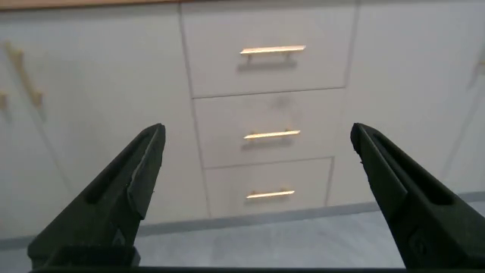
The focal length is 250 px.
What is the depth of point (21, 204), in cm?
78.5
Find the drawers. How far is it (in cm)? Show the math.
Location: (270, 120)
Opposite edges: (199, 133), (339, 122)
Size in pixels = √((339 − 199)² + (133 − 122)²) = 140 px
True size ≈ 40.9 cm
Distance from the camera = focal length × true size / size in pixels = 250 × 40.9 / 140 = 73.0 cm
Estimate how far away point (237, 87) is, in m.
0.643
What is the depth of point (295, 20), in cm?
57.1
